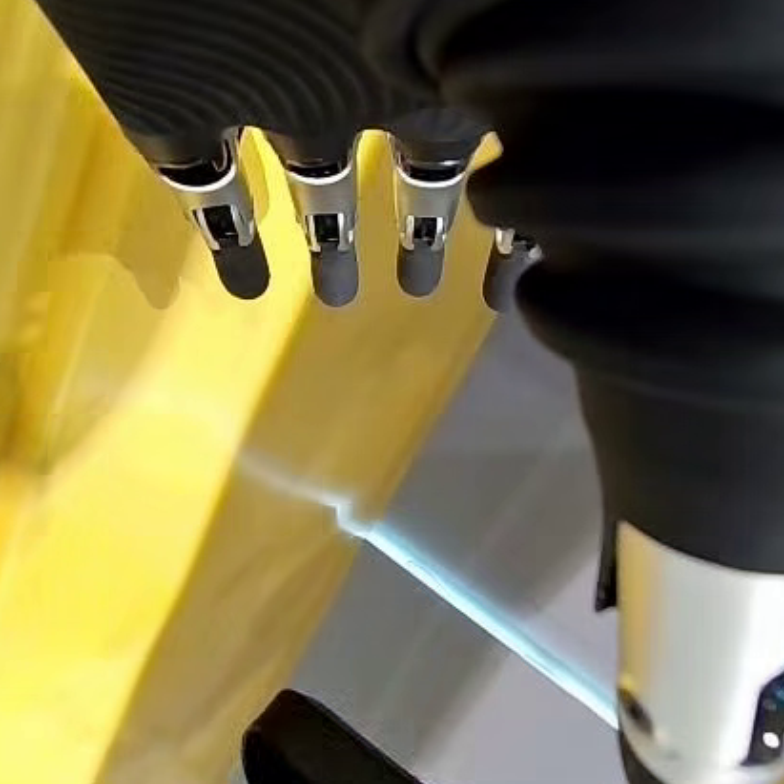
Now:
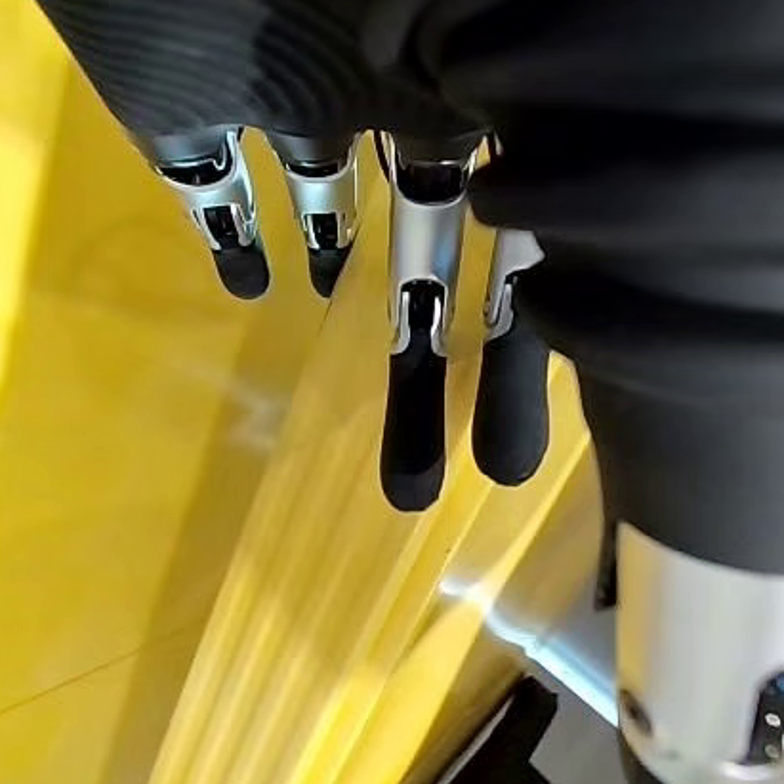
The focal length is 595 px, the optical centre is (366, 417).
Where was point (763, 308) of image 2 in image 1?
on the gripper
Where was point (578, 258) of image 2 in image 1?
on the gripper
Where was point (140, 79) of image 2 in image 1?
on the gripper
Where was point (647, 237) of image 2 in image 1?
on the gripper
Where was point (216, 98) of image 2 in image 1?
on the gripper
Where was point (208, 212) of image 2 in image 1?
on the gripper
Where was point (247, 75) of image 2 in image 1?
on the gripper
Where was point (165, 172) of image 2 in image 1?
on the gripper
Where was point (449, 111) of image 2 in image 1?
on the gripper
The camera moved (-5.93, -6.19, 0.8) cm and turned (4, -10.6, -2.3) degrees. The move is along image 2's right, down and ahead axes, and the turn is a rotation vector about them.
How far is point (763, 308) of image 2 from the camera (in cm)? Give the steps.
Same point in image 1: it moves with the camera, so can't triangulate
Estimated depth ≈ 4.9 cm
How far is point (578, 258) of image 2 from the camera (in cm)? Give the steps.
Same point in image 1: it moves with the camera, so can't triangulate
Estimated depth ≈ 5.8 cm
